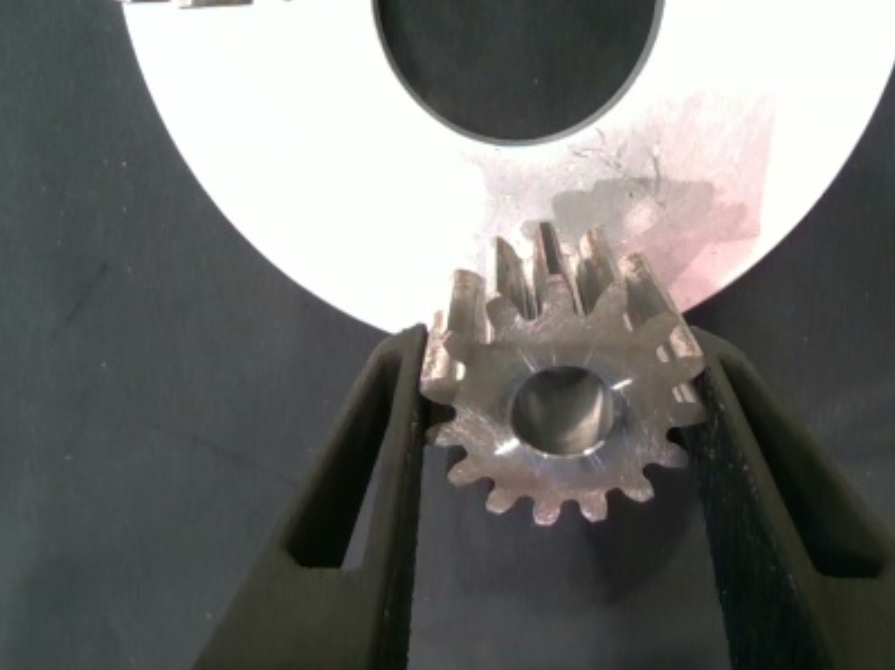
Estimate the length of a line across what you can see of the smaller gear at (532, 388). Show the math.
Physical size ≈ 3.8 cm
Edge pixels: (430, 437), (680, 319)
Size in pixels = √((680 − 430)² + (437 − 319)²) = 276 px
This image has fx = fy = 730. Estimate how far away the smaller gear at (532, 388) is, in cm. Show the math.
Distance from the camera = focal length × physical size ÷ size in pixels = 730 × 3.8 ÷ 276 = 10.1 cm
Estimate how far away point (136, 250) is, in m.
0.15
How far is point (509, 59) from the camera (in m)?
0.13
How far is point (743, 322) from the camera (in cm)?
16.0
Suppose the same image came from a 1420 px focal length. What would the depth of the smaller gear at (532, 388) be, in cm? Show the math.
Distance from the camera = focal length × physical size ÷ size in pixels = 1420 × 3.8 ÷ 276 = 19.6 cm
